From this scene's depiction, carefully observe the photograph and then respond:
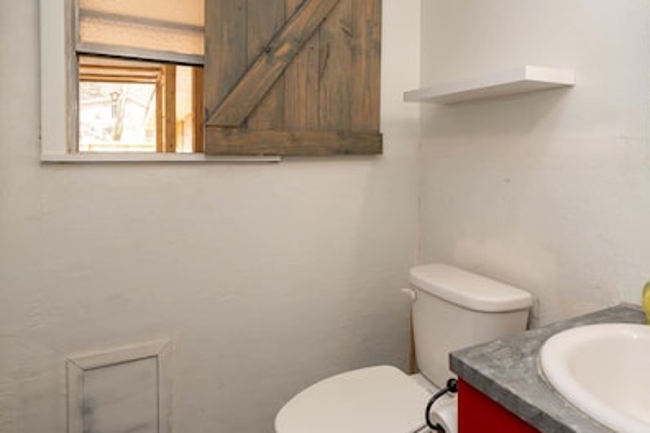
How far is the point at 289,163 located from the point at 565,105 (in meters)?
0.98

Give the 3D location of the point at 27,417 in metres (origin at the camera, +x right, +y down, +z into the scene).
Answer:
(-0.89, 0.60, 1.46)

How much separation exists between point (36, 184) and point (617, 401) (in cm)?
162

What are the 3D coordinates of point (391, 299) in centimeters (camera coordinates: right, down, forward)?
(30, 36, 192)

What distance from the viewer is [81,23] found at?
1470 mm

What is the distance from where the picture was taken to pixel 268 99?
1.58m

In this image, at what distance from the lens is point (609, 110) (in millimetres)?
1066

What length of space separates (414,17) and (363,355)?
1485mm

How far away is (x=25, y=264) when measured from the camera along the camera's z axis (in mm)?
1410

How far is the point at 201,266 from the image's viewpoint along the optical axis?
1.60 m

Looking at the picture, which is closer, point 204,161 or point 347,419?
point 347,419

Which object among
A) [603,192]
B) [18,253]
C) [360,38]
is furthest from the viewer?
[360,38]

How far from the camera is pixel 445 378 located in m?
1.38

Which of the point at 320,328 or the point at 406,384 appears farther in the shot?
the point at 320,328

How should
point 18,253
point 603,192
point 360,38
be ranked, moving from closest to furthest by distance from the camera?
point 603,192 → point 18,253 → point 360,38

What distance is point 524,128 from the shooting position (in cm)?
133

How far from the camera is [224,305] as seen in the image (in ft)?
5.39

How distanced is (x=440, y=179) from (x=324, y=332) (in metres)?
0.79

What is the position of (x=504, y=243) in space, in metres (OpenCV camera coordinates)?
(0.62, 0.09, 1.44)

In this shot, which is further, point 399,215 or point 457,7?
point 399,215

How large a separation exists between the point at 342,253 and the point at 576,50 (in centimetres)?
112

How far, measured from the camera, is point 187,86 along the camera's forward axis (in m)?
1.68

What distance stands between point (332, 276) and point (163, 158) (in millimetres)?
781
